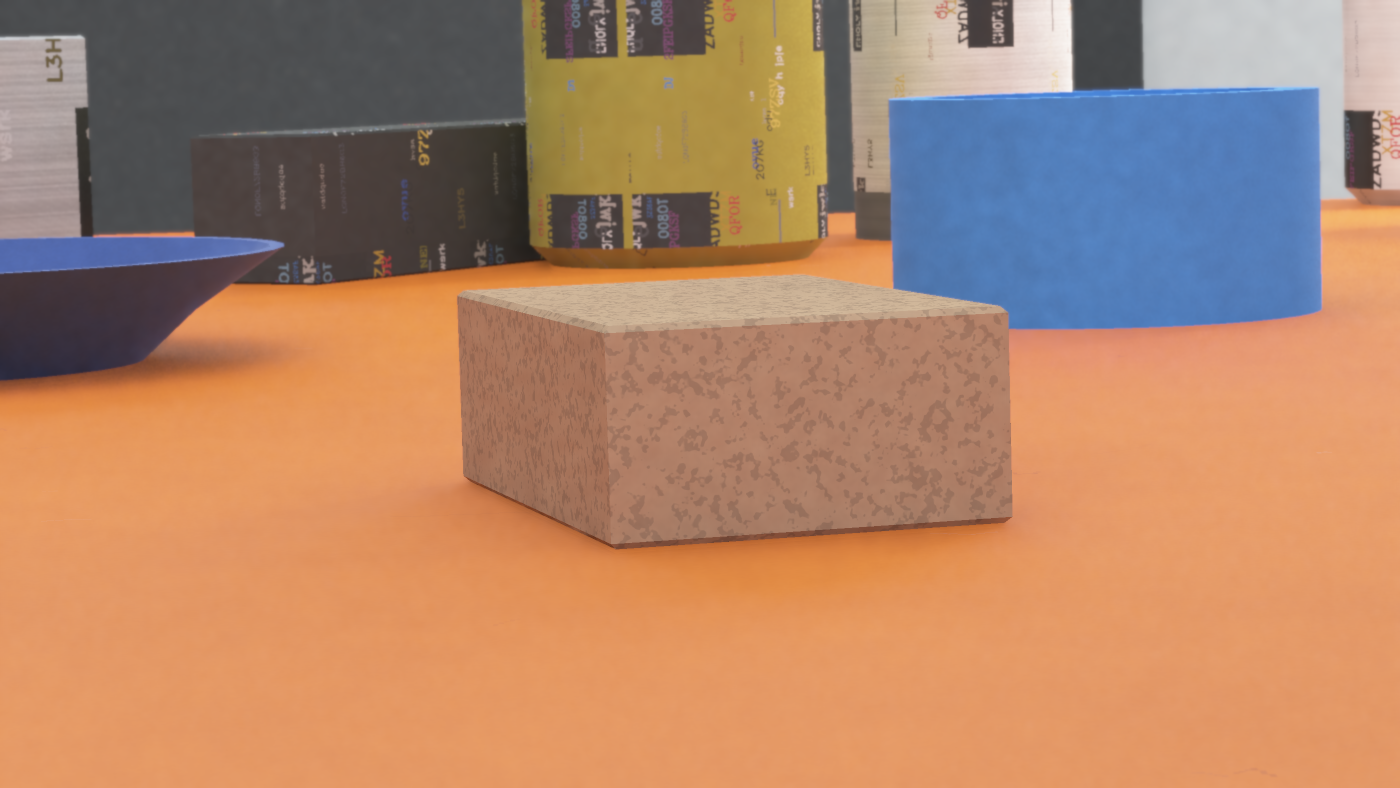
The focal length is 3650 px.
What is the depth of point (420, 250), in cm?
101.9
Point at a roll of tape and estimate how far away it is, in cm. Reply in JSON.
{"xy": [1111, 204], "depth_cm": 75.3}
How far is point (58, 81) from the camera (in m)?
1.05
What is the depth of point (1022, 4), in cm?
110.9
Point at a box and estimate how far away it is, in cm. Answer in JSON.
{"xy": [736, 408], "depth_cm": 44.3}
